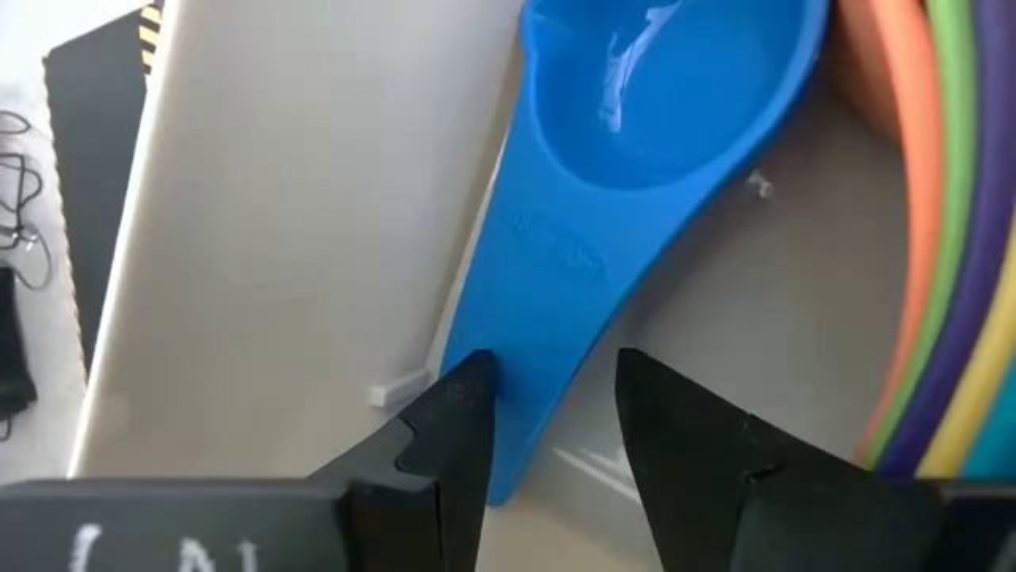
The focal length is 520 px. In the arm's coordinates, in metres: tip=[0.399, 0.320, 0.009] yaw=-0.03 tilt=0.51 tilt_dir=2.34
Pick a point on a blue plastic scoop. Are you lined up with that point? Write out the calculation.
Blue plastic scoop: at (661, 80)
Where the gripper would land: (559, 380)
Error right in the picture ≈ 0.022 m
Error up in the picture ≈ 0.058 m
Picture right, in the arm's axes = (cos(yaw), sin(yaw)) = (cos(-0.03), sin(-0.03)) = (1.000, -0.030)
Picture up, in the arm's axes = (-sin(yaw), cos(yaw)) = (0.030, 1.000)
Move = error right × picture right + error up × picture up = 0.022 × (1.000, -0.030) + 0.058 × (0.030, 1.000) = (0.024, 0.057) m
Target = tip + move = (0.399, 0.320) + (0.024, 0.057) = (0.423, 0.377) m
Distance to move = √(0.024² + 0.057²) = 0.062 m
Lined up (within 0.02 m)? 0.062 ≥ 0.02, so no
